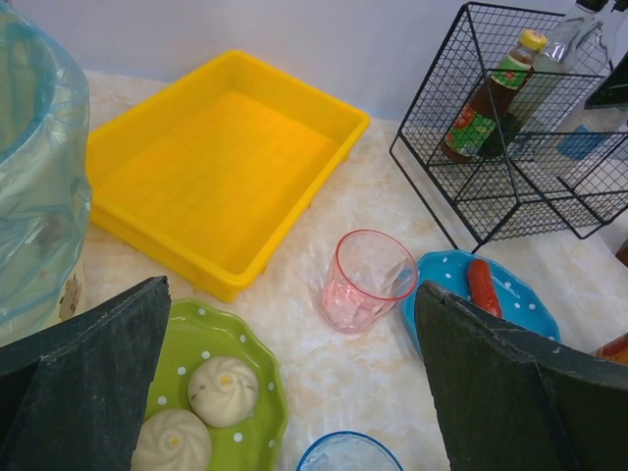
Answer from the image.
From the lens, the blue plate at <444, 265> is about 53 cm away.
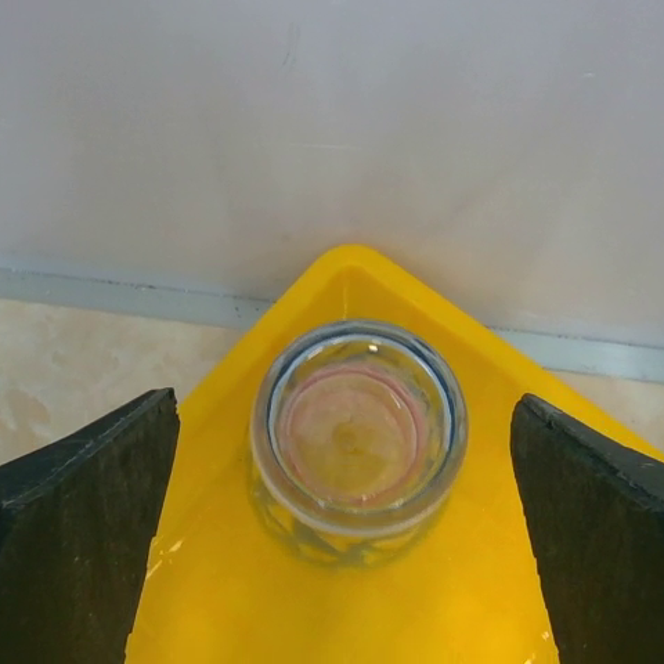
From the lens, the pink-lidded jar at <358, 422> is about 18 cm away.
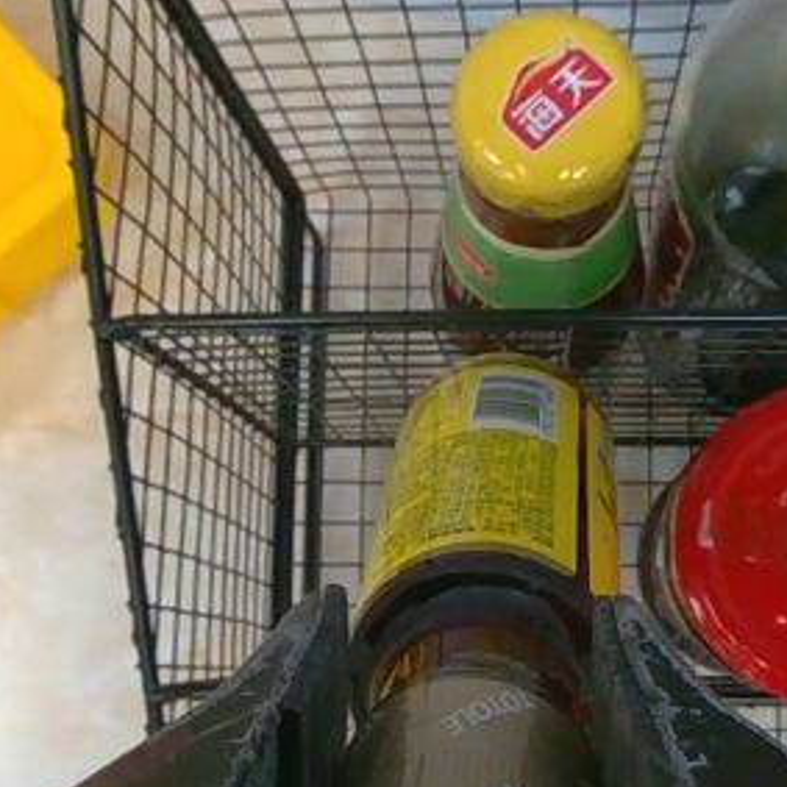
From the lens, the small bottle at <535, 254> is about 23 cm away.
